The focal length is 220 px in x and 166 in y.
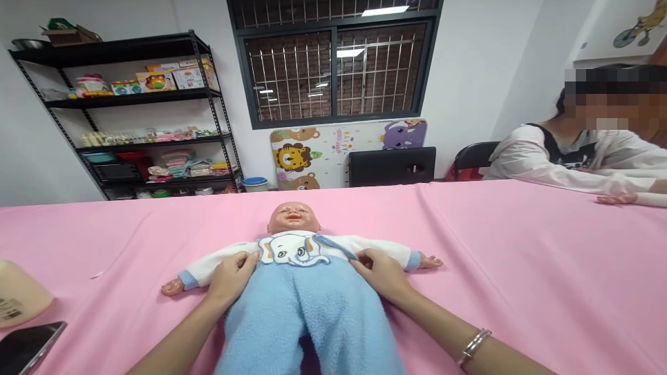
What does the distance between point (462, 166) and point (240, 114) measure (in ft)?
6.180

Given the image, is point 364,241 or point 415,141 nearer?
point 364,241

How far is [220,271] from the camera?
0.296 meters

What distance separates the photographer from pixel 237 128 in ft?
6.789

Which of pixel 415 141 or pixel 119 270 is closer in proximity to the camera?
pixel 119 270

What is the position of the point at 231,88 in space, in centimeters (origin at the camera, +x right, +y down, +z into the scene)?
(-93.6, -120.5, 196.2)

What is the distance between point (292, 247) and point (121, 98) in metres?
2.638

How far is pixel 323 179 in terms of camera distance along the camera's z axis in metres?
2.461

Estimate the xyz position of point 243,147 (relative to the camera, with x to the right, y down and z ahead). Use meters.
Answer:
(-0.913, -0.543, 2.159)

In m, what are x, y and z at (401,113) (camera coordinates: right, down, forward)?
(0.673, -1.025, 2.596)

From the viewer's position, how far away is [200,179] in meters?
2.173

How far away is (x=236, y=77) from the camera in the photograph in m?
1.910

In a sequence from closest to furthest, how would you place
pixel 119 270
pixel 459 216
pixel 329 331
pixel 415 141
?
pixel 329 331, pixel 119 270, pixel 459 216, pixel 415 141

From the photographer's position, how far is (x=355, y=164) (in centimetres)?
232.7

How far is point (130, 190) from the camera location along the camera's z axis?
210.6 cm

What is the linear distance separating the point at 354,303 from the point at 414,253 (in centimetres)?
20.6

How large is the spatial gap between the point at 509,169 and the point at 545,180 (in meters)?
0.150

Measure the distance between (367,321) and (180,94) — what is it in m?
2.380

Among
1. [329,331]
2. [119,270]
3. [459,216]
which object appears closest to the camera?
[329,331]

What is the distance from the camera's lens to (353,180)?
2.489 meters

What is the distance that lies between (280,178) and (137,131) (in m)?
1.593

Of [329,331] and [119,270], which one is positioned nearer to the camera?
[329,331]

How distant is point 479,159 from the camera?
1.494 meters
